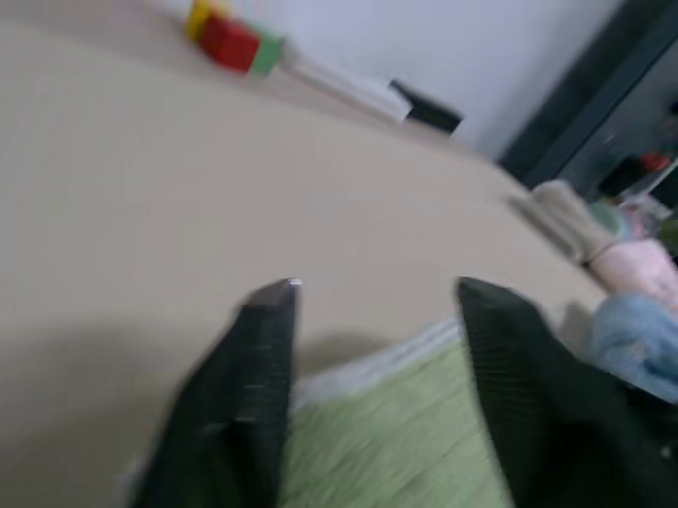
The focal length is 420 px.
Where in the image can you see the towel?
(403, 445)

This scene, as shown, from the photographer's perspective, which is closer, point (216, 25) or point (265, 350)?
point (265, 350)

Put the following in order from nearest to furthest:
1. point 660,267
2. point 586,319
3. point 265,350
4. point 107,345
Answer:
point 265,350 → point 107,345 → point 586,319 → point 660,267

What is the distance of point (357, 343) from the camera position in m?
0.17

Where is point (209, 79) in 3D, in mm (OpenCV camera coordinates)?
(-113, -156, 353)

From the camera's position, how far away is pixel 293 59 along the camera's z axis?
1.687 ft

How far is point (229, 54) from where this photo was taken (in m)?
0.40

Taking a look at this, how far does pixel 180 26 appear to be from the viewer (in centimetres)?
43.3

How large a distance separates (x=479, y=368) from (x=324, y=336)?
8.7 cm

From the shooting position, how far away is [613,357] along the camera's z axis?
294mm

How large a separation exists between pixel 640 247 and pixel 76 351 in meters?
0.64

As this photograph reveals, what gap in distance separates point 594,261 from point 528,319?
20.51 inches

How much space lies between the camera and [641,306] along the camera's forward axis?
13.39 inches

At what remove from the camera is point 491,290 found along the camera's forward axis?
93mm

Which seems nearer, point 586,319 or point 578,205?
point 586,319

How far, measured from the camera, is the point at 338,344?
0.17 m

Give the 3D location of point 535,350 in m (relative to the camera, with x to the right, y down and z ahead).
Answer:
(0.033, 0.015, 0.070)
